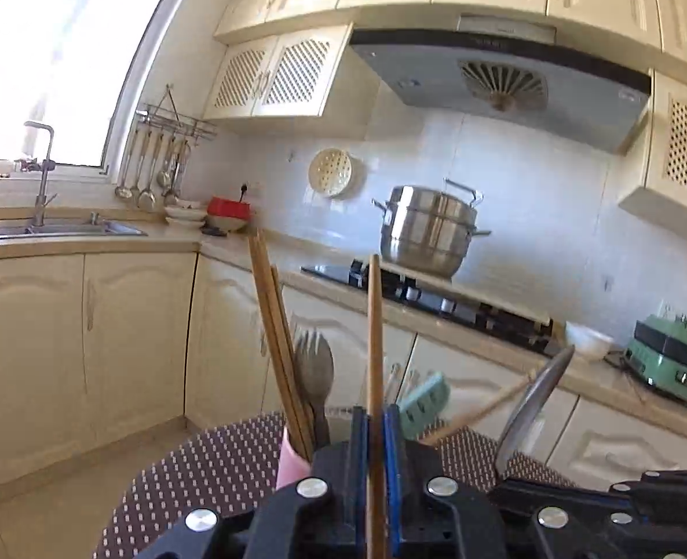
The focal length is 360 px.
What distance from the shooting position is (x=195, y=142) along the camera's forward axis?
62.86 inches

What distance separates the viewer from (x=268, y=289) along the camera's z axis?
0.241 meters

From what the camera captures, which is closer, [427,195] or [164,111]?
[427,195]

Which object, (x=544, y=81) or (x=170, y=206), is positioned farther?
(x=170, y=206)

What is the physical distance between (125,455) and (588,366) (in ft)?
4.930

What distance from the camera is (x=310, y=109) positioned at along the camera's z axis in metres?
1.258

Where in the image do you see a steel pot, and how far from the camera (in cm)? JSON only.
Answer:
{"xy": [428, 230], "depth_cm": 100.0}

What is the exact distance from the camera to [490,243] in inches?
48.77

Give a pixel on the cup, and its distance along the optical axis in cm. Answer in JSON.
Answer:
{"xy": [288, 465], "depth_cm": 20.2}

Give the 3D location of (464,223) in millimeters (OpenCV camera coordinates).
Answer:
(351, -171, 1004)

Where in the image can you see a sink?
[32,230]

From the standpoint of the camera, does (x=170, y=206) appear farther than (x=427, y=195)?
Yes

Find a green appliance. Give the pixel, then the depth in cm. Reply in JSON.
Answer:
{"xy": [669, 360], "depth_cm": 60.2}

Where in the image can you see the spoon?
(530,410)

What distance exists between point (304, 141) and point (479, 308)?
1158 mm

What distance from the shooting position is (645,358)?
69.0 centimetres

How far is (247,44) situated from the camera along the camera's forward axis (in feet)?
4.752

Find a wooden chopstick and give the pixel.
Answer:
(373, 346)

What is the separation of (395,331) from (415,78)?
91.2 cm

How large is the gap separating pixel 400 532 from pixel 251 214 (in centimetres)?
188.2

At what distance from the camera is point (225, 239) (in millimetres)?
1405

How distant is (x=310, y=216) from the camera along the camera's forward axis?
1.645 metres

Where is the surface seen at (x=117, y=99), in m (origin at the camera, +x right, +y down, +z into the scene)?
(-1.043, -0.862, 1.245)
